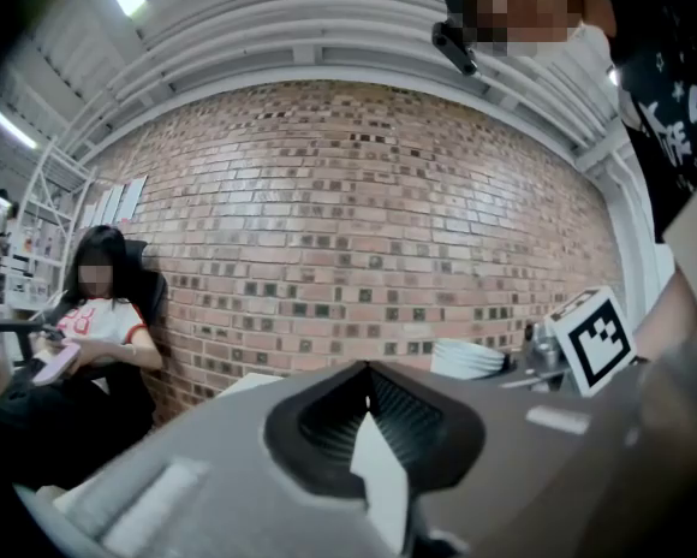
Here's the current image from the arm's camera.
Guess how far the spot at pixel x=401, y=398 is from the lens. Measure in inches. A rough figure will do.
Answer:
around 3 in
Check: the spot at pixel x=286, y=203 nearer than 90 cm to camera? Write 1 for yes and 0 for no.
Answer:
1
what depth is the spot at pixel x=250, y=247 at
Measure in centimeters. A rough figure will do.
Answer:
around 61 cm
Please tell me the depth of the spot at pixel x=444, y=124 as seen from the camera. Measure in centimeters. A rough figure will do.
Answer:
around 72 cm
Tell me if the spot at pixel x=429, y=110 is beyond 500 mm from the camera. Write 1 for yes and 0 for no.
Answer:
1
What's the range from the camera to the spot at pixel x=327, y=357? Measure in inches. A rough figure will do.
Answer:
around 22 in
